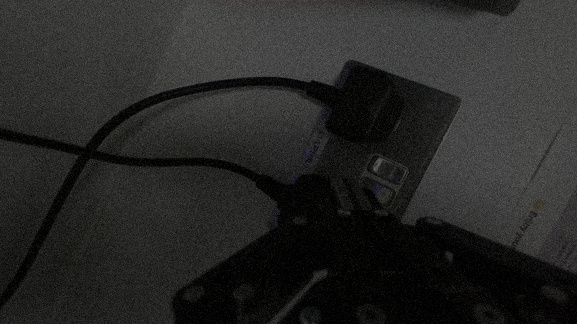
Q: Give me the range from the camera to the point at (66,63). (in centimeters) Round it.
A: It's 22cm away.
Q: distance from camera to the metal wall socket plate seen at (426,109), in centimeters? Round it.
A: 21cm from the camera.
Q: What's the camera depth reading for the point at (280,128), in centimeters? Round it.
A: Looks like 25cm.
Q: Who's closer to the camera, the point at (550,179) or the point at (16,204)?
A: I'd say the point at (550,179).
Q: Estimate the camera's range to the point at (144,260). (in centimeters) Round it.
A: 29cm from the camera.
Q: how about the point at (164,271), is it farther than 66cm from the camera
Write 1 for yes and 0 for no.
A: 0
